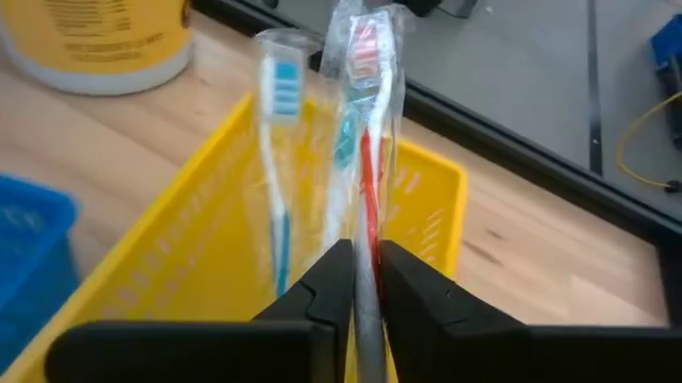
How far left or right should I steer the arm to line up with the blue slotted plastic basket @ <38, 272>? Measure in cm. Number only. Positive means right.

-10.4

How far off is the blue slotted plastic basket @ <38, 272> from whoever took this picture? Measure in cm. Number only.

10.6

